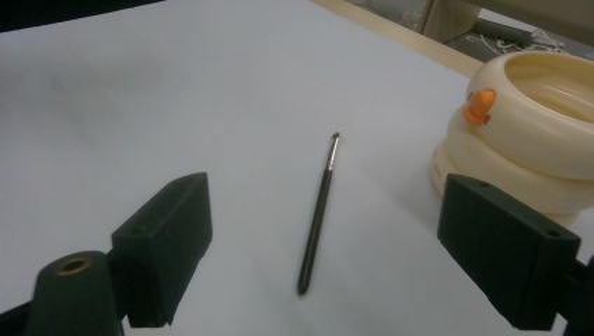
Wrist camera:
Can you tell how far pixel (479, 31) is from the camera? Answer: about 203.3 cm
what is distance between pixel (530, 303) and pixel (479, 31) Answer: about 248.3 cm
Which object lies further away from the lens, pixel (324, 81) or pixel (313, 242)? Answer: pixel (324, 81)
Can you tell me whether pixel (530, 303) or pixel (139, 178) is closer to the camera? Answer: pixel (530, 303)
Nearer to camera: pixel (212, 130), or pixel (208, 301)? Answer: pixel (208, 301)
